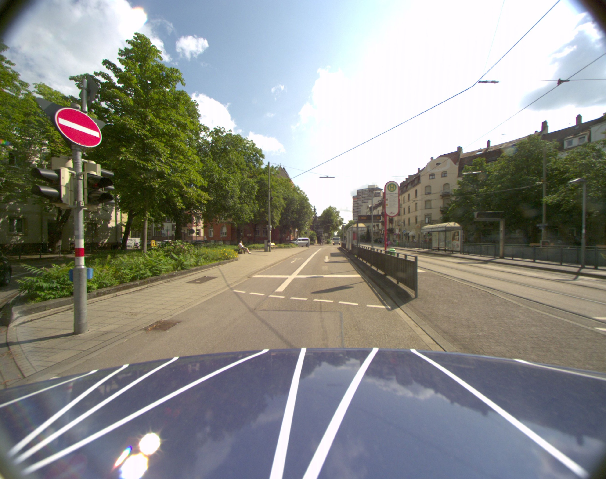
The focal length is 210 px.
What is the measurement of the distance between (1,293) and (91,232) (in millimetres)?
25575

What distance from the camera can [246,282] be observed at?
343 inches

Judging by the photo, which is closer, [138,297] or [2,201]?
[138,297]

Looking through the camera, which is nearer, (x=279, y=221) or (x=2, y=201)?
(x=2, y=201)

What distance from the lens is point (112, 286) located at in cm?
633

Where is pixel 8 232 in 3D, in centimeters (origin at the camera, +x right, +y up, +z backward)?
(-2606, 82, -1873)

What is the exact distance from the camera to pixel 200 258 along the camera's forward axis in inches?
492

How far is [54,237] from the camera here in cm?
2303

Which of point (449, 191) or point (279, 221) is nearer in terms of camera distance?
point (279, 221)

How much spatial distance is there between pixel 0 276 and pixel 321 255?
18.3m

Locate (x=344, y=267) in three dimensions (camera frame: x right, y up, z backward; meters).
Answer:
(2.32, -1.44, -12.16)

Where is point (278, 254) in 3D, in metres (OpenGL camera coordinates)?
(-2.63, -1.26, -21.53)

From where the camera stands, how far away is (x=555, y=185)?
23981mm

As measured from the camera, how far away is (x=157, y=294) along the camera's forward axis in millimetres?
6654

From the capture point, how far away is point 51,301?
4865 mm

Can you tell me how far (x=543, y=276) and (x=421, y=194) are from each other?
47983mm

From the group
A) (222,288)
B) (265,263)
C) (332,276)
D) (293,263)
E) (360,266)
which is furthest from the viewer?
(293,263)

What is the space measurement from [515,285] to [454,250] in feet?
48.0

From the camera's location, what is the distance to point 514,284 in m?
7.56

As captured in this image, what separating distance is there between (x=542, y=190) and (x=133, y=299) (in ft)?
109

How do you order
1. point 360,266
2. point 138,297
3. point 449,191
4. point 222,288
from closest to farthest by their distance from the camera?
point 138,297
point 222,288
point 360,266
point 449,191

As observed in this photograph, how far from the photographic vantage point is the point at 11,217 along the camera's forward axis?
1896 cm

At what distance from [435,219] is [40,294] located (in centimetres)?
5821
